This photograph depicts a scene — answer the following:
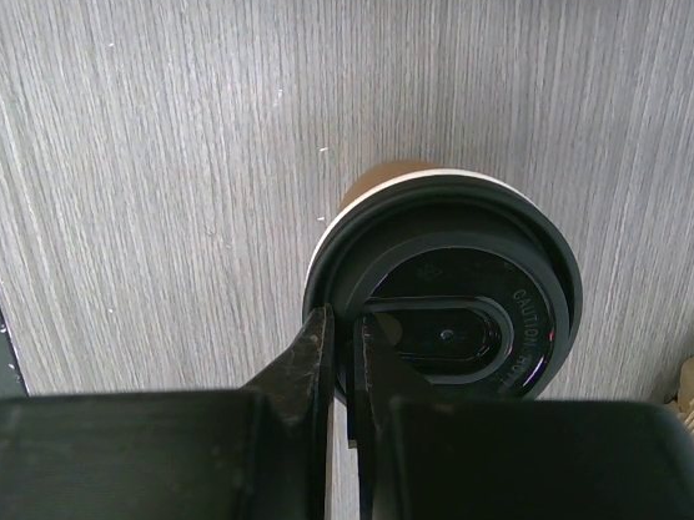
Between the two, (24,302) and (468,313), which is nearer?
(468,313)

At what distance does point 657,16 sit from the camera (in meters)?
0.215

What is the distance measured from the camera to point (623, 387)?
0.294 metres

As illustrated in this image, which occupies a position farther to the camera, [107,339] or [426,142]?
[107,339]

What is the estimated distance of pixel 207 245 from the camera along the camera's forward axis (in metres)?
0.252

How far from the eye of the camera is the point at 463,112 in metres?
0.229

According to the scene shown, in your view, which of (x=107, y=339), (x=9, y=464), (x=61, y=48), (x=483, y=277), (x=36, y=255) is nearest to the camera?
(x=9, y=464)

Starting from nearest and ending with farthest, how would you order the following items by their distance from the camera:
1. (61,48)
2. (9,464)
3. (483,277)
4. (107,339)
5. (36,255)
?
(9,464), (483,277), (61,48), (36,255), (107,339)

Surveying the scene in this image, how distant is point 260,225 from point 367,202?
0.117 m

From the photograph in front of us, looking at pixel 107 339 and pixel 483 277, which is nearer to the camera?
pixel 483 277

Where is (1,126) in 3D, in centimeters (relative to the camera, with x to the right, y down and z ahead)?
(-15.9, -6.2, 22.7)

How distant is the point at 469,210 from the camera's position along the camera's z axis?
13.8cm

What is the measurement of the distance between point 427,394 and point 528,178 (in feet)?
0.618

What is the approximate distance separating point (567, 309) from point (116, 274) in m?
0.218

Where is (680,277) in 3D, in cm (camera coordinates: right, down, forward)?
(18.6, 1.0, 26.6)

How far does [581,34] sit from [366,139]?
0.352ft

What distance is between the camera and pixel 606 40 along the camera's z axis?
0.218m

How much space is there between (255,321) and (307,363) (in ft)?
0.582

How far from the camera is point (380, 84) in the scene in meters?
0.223

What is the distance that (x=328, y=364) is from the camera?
106 mm

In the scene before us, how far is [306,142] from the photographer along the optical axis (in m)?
0.233

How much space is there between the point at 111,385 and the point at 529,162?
10.26 inches

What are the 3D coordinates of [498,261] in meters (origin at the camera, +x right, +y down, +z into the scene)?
(0.042, 0.000, 0.134)
